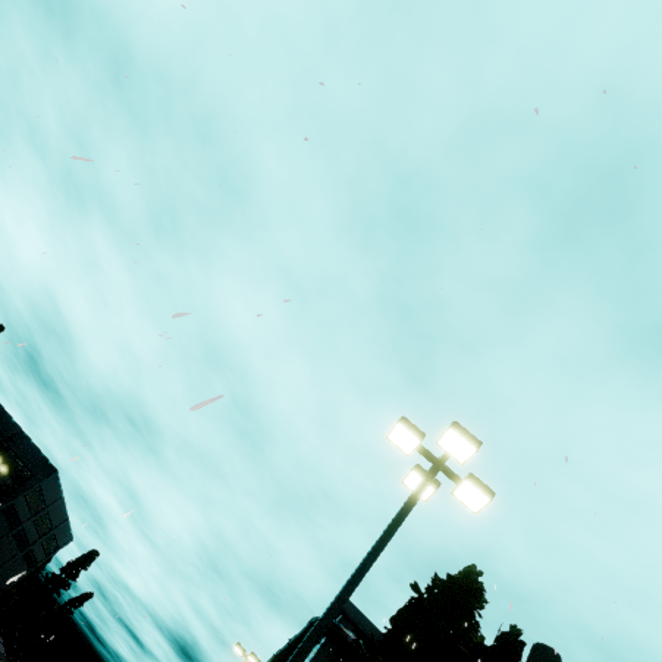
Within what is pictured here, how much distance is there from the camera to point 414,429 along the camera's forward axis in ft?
32.7

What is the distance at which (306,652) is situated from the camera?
6.86 meters

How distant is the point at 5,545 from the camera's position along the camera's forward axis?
63.6 m

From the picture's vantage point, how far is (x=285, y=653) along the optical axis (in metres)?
32.8

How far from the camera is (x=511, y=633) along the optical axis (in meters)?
16.0

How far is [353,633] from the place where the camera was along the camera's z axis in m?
28.3

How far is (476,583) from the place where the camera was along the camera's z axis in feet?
66.1

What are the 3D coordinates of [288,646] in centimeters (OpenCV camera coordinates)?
(-282, 2176, 3206)

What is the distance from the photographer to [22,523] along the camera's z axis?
2492 inches

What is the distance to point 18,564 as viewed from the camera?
6969 centimetres
